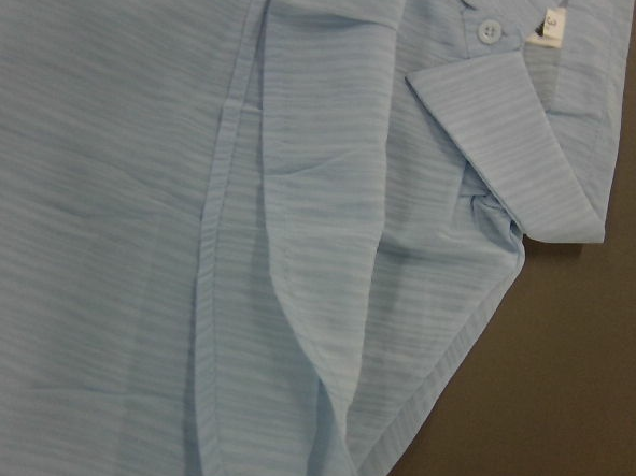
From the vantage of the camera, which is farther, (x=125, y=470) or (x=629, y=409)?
(x=629, y=409)

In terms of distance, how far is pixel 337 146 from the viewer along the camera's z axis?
0.224m

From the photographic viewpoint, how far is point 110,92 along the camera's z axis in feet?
0.717

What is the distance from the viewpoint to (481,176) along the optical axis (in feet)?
0.773

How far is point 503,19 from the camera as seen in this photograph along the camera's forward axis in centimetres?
25.5

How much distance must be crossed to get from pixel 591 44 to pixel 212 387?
259mm

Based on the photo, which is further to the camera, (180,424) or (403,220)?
(403,220)

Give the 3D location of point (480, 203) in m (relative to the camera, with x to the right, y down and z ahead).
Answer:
(0.078, -0.016, 0.236)

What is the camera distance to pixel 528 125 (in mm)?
248

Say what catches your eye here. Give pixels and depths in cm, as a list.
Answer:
- collar (520, 134): 24.5 cm

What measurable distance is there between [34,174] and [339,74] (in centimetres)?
13.8

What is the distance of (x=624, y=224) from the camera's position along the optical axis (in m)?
0.254

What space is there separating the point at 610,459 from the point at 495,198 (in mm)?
135

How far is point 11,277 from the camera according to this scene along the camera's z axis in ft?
0.654

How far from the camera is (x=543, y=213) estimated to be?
23.2 centimetres

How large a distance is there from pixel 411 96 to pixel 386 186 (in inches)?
1.97

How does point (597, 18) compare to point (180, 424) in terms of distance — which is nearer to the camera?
point (180, 424)

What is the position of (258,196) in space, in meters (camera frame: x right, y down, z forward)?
(-0.026, -0.019, 0.220)
